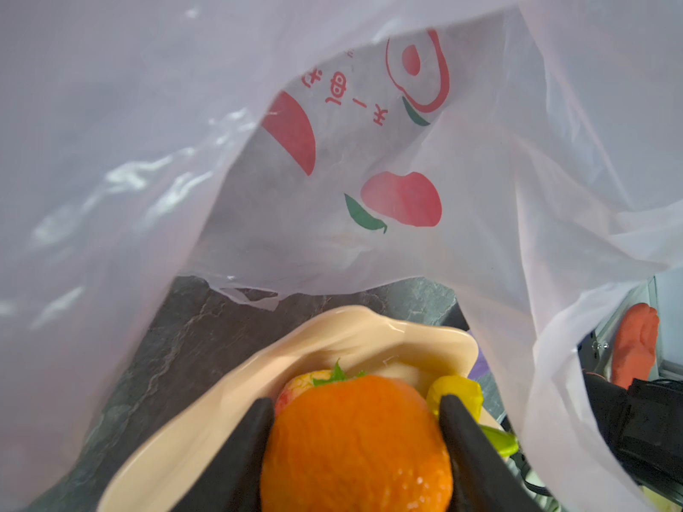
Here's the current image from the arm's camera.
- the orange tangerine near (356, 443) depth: 7.2 cm.
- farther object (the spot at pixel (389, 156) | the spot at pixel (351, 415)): The spot at pixel (389, 156).
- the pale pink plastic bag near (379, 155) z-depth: 21.8 cm.
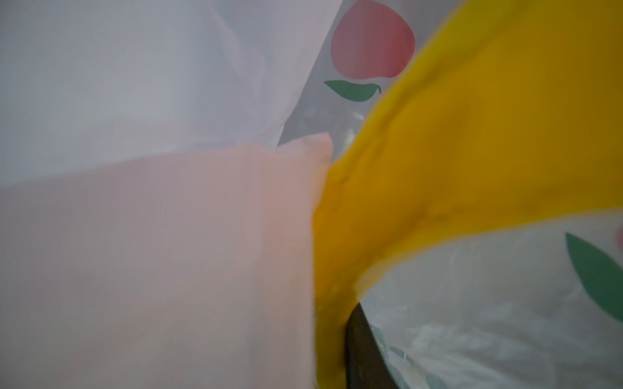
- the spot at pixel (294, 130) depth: 22.3 cm.
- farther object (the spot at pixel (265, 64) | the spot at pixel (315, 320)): The spot at pixel (265, 64).
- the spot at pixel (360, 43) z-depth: 18.1 cm.
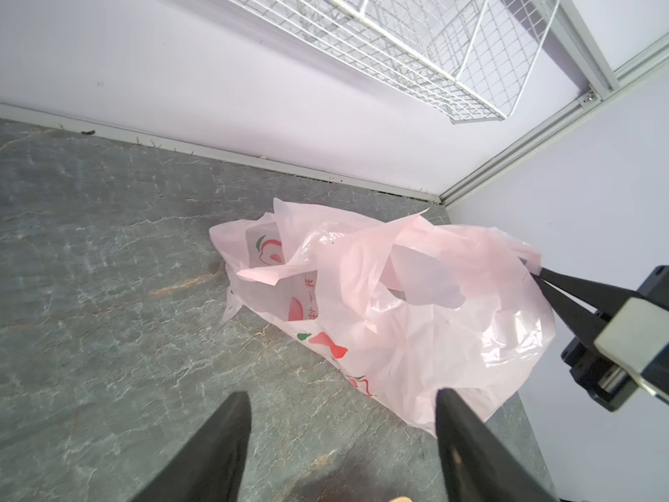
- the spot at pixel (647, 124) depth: 52.5 cm.
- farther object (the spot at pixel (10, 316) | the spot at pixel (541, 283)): The spot at pixel (10, 316).
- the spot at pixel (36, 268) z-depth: 27.1 cm.
